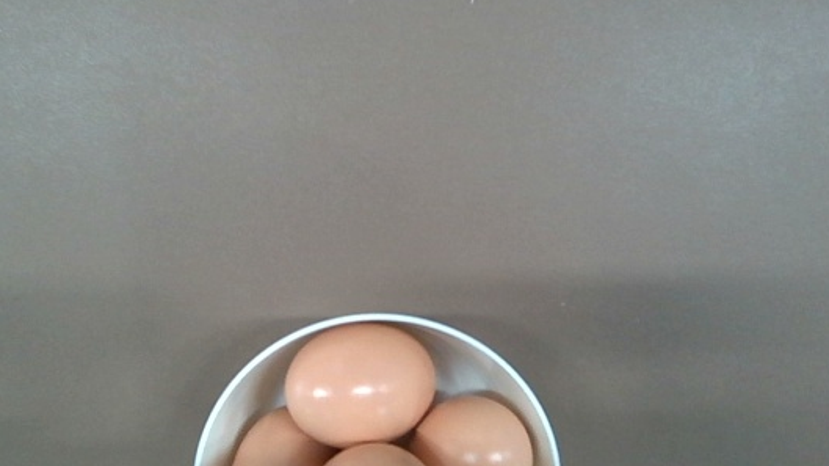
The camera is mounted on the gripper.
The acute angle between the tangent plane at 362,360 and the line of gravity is 64°.
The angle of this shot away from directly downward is 7°.
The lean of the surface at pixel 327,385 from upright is 80°.
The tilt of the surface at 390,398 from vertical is 67°.
